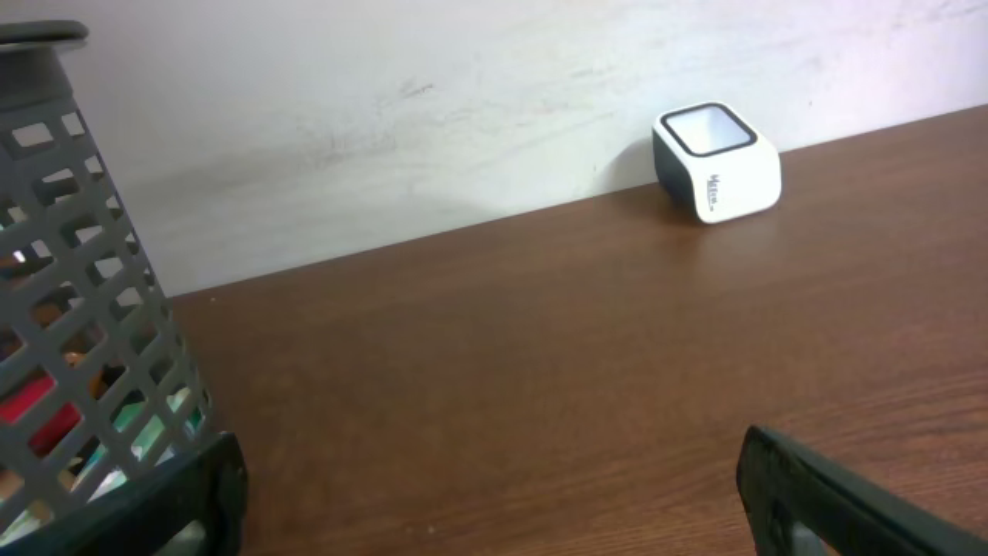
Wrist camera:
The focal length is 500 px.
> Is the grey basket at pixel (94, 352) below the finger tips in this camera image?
no
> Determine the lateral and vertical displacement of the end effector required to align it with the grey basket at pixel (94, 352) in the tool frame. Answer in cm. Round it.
left: 21 / down: 7
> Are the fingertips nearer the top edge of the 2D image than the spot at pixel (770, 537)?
yes
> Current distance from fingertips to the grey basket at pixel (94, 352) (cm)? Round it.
26
